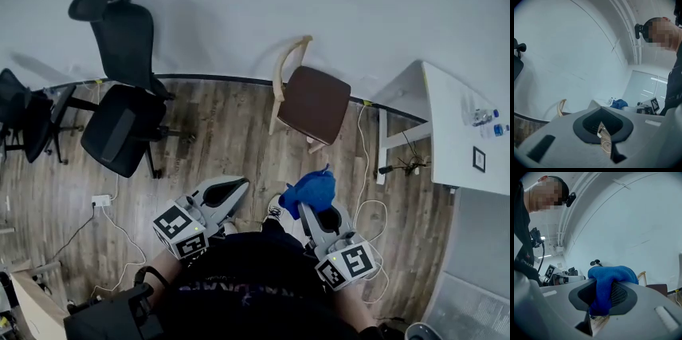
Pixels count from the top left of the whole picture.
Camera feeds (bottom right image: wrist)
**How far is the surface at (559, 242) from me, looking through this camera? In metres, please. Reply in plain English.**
In this image, the depth of the surface at (559, 242) is roughly 2.620 metres.

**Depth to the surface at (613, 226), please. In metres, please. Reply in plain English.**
The surface at (613, 226) appears at a camera distance of 0.753 metres.

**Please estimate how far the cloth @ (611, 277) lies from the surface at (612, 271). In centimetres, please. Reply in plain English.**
The direct distance between the cloth @ (611, 277) and the surface at (612, 271) works out to 1.2 centimetres.

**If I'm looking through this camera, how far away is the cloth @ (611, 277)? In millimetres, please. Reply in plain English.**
The depth of the cloth @ (611, 277) is 80 millimetres.

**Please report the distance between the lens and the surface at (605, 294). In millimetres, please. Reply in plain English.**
The surface at (605, 294) lies at roughly 87 millimetres from the camera.

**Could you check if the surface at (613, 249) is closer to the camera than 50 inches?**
yes

